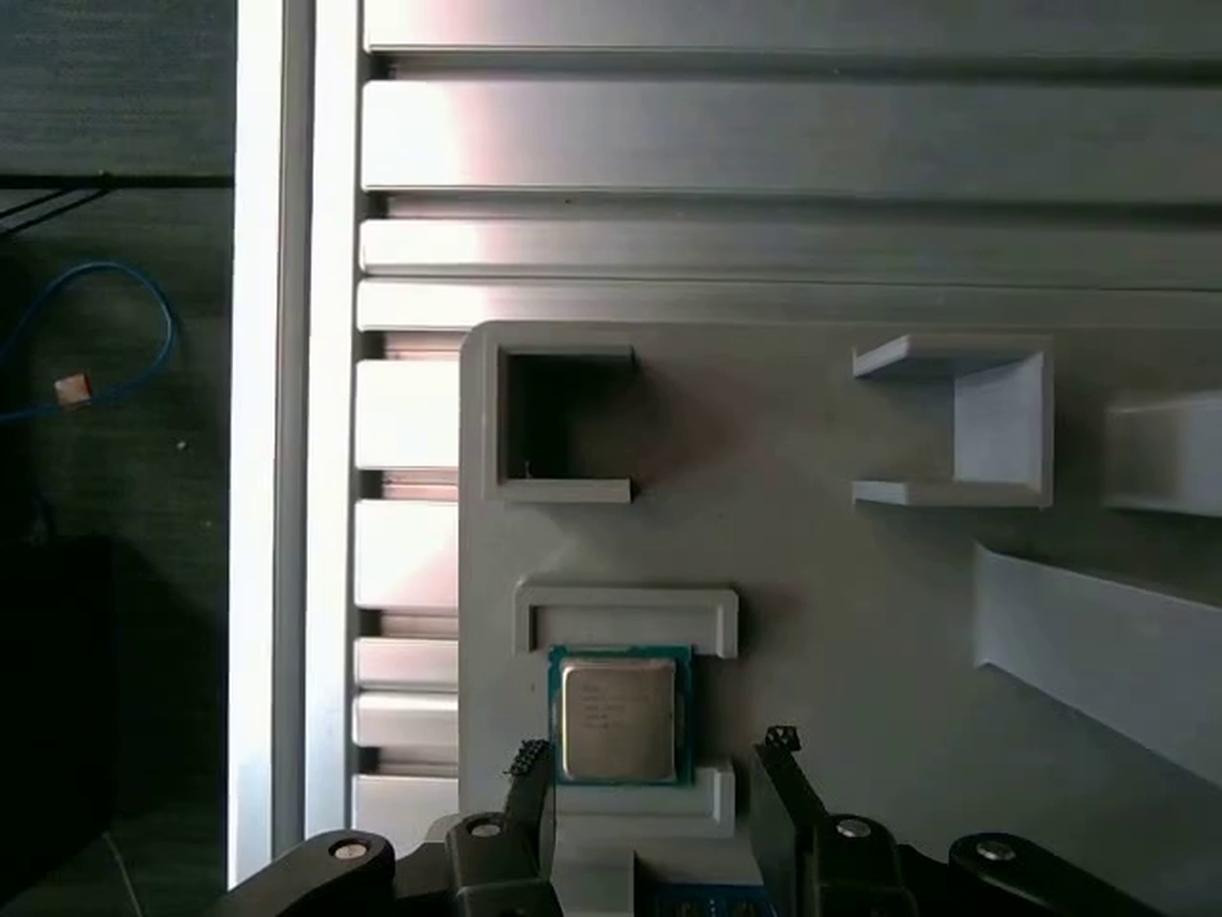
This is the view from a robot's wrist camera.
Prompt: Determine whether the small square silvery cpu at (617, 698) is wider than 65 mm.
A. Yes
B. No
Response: B

